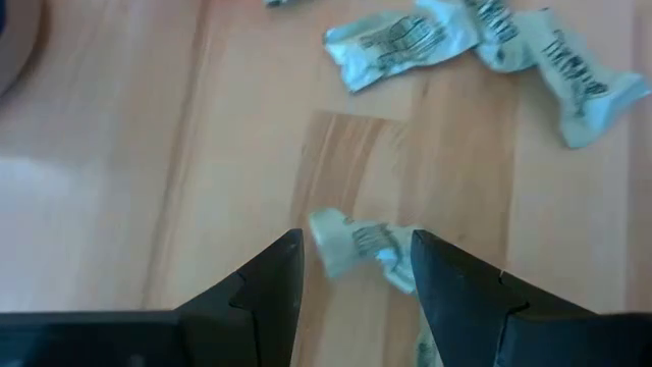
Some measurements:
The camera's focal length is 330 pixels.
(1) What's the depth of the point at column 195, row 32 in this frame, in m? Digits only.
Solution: 0.152
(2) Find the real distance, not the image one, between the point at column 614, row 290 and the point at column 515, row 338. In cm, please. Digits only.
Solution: 10.3
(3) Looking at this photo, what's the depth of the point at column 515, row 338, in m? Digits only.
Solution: 0.056
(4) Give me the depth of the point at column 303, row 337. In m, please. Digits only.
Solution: 0.129
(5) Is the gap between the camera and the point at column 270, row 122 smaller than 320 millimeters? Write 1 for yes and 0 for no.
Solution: 1
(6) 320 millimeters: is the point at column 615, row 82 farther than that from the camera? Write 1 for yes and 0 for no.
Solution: 0
